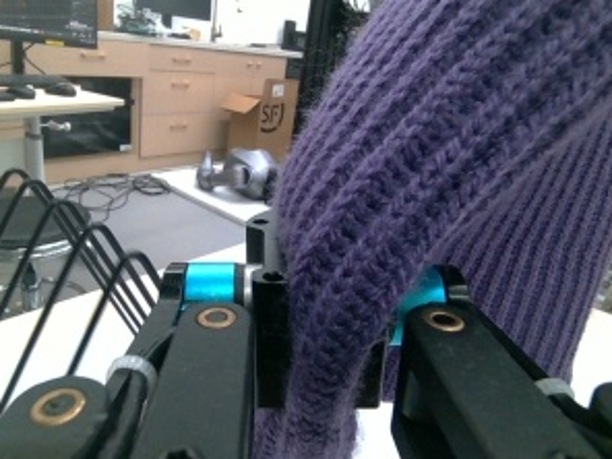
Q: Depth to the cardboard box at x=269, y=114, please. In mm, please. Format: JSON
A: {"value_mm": 3208}
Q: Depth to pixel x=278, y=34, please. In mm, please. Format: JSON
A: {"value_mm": 3908}
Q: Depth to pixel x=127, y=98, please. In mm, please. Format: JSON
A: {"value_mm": 2706}
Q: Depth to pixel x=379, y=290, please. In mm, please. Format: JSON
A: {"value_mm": 77}
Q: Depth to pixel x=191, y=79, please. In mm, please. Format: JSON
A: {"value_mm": 2984}
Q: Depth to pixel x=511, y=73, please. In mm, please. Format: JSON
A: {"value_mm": 70}
